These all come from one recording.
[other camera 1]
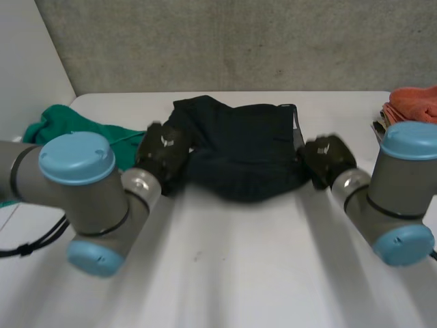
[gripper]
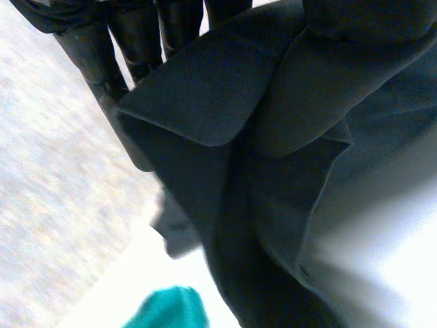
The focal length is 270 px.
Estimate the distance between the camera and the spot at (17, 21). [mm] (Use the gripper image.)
511 mm
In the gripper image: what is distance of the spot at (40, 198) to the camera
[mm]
530 mm
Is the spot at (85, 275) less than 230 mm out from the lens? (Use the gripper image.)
no
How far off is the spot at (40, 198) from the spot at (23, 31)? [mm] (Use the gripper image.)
327 mm
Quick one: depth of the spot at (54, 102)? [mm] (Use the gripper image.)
538 mm
